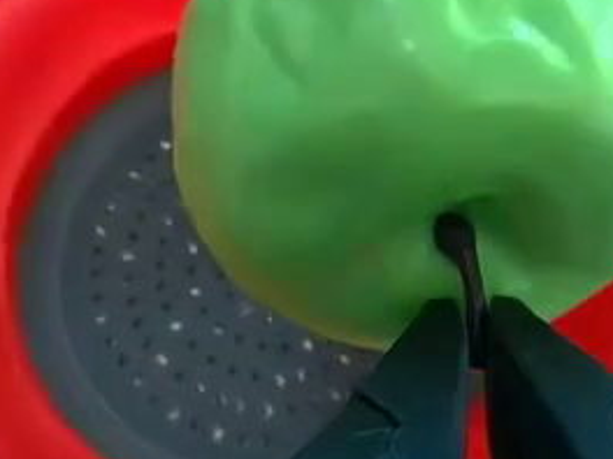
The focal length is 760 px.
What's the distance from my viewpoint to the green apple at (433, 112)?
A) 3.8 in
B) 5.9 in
A)
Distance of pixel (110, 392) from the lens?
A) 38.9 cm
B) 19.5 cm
B)
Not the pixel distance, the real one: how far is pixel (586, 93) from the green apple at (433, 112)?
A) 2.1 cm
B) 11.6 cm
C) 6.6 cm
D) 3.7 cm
A)
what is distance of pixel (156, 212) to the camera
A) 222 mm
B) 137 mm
A)
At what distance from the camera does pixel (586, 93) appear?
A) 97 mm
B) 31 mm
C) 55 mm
A)
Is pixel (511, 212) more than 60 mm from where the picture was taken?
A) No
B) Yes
B)
